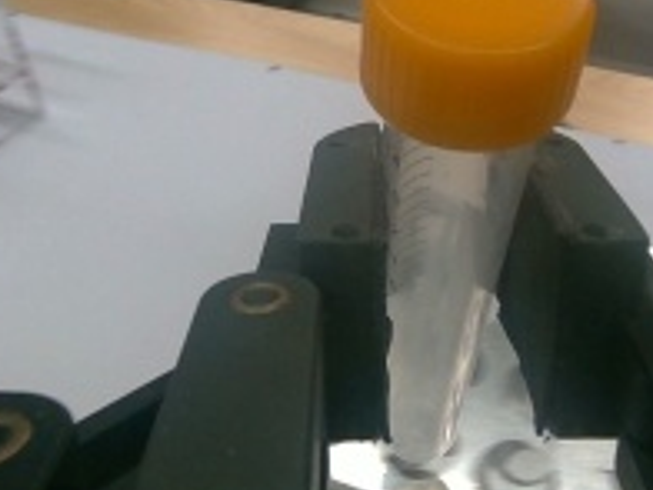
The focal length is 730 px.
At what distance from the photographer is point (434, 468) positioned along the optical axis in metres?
0.168

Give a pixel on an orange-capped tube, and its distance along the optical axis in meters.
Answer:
[468, 128], 0.066 meters

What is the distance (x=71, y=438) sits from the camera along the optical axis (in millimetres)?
63

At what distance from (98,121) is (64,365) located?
0.528ft

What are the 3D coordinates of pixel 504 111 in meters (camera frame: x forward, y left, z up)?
(0.064, -0.016, 0.012)

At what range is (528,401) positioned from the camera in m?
0.177

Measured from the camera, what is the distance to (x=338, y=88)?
1.347 ft

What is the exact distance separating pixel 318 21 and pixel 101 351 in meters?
0.305

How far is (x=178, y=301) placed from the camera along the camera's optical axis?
1.006 feet

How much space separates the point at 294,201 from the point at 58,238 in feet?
0.351

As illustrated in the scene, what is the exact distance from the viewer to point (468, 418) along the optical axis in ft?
0.576

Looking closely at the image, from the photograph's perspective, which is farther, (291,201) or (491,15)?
(291,201)

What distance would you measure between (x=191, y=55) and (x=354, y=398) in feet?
1.293

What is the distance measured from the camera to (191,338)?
2.71 inches

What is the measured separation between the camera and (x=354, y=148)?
0.095 metres

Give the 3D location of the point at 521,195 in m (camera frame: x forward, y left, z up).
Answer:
(0.087, -0.024, 0.006)

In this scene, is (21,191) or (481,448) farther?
(21,191)
